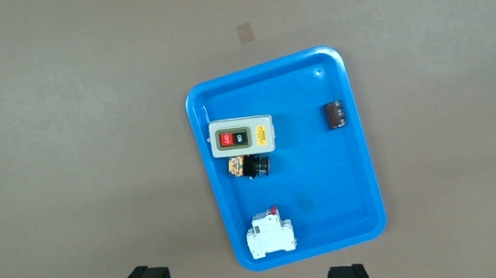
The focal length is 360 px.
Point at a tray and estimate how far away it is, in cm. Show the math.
Pixel: (320, 183)
Endpoints: (258, 66), (318, 254)
Apparent size = √((318 - 258)² + (254 - 66)²) = 197 px
Actual size ≈ 33.2 cm
Depth = focal length × actual size / apparent size = 360 × 33.2 / 197 = 60.7 cm
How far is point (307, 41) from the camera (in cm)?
58.8
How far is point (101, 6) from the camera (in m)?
0.589
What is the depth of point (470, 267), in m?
0.635
